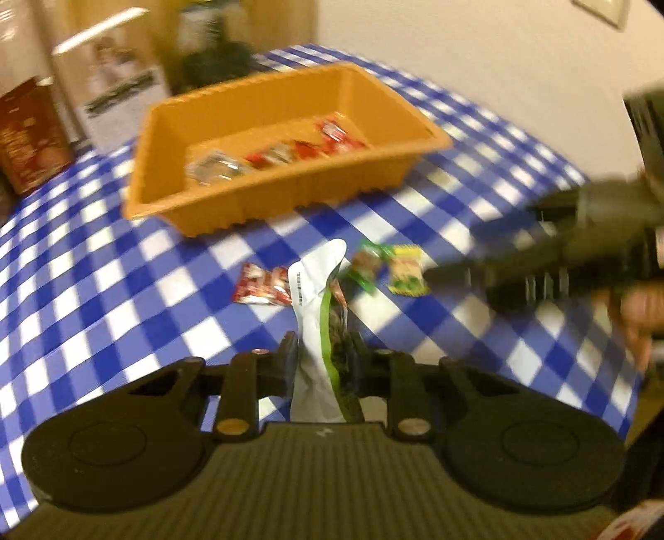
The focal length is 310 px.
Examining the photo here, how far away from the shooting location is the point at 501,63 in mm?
352

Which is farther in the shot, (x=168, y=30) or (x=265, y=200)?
(x=168, y=30)

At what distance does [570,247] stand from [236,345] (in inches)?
8.17

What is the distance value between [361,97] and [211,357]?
328 millimetres

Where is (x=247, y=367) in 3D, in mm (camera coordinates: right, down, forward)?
(-23, 32, 88)

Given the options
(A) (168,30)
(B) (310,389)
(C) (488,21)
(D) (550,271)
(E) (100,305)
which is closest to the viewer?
(D) (550,271)

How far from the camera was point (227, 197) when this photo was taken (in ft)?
0.74

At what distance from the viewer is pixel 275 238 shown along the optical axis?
0.26 meters

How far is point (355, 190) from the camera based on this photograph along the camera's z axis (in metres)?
0.28

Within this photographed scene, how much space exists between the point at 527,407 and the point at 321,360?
9.3 cm

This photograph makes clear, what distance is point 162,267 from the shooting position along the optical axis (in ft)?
0.80

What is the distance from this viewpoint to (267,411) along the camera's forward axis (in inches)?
7.05

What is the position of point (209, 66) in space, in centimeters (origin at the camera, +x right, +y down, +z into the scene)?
(-18.5, -31.5, 40.0)

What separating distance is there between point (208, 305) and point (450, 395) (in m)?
0.19

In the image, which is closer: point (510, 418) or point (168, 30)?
point (510, 418)

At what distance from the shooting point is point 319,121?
1.234 feet

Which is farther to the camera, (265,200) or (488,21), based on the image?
(488,21)

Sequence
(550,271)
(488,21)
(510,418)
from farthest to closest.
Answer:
(488,21)
(550,271)
(510,418)

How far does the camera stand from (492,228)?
0.20m

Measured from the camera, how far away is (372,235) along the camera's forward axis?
262 millimetres

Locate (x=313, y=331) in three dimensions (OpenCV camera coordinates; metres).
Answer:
(-0.005, 0.032, 0.143)

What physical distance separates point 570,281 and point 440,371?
7.6cm

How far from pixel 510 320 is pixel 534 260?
0.401 feet
